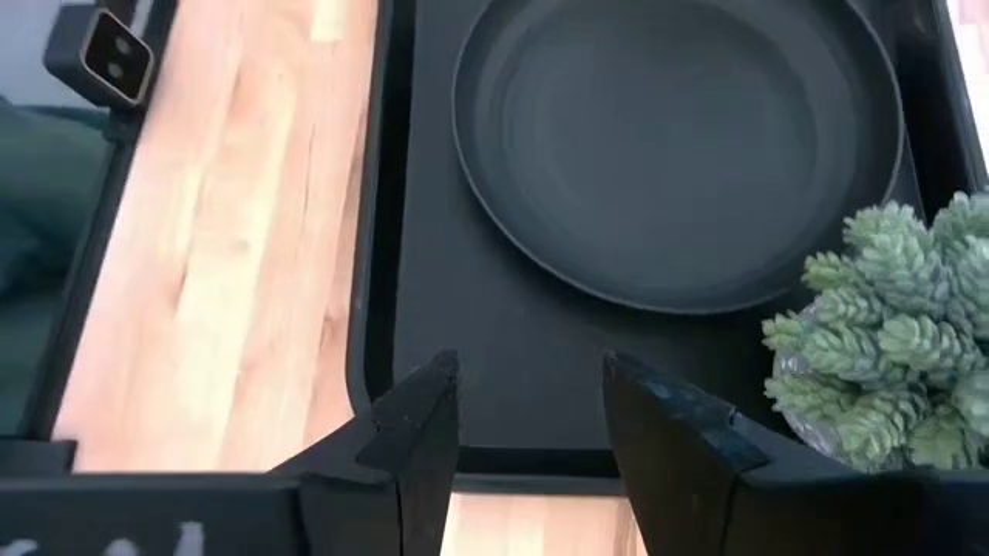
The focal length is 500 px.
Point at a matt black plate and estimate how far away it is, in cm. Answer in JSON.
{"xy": [677, 125], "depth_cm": 31.1}
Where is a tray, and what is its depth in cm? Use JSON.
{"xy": [452, 292], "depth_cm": 29.5}
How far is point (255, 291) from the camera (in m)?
0.30
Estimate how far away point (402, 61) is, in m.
0.33
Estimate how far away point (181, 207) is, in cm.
31.8
